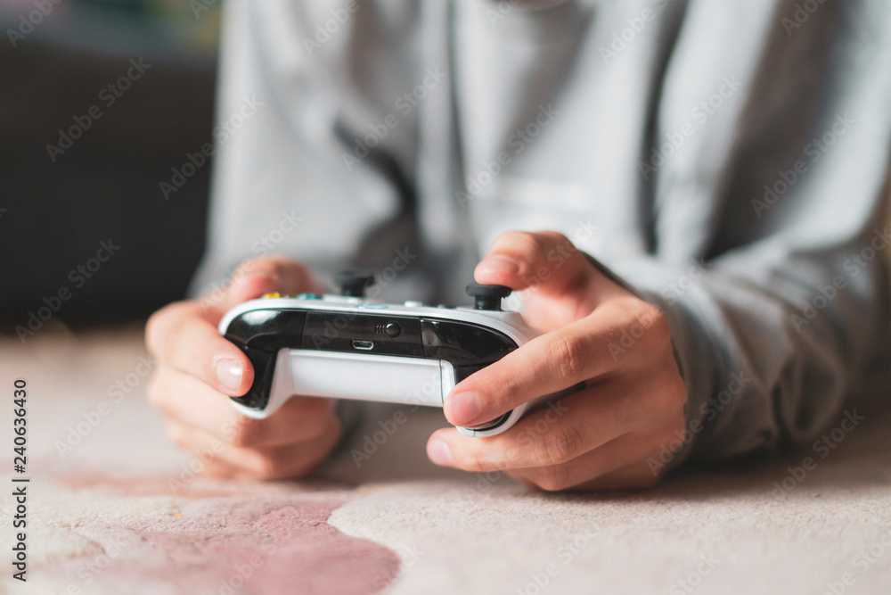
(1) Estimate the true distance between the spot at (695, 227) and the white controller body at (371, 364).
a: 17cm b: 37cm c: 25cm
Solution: c: 25cm
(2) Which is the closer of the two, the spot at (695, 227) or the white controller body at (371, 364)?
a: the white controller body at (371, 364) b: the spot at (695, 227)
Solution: a: the white controller body at (371, 364)
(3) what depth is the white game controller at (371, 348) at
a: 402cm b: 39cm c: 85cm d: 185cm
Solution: b: 39cm
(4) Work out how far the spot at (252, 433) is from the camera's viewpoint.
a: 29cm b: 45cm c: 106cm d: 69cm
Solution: b: 45cm
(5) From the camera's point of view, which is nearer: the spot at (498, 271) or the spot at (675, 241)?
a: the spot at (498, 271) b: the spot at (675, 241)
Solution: a: the spot at (498, 271)
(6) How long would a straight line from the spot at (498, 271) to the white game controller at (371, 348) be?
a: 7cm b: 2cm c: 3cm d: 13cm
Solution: a: 7cm
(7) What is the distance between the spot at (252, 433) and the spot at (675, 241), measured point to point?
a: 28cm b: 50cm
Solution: a: 28cm
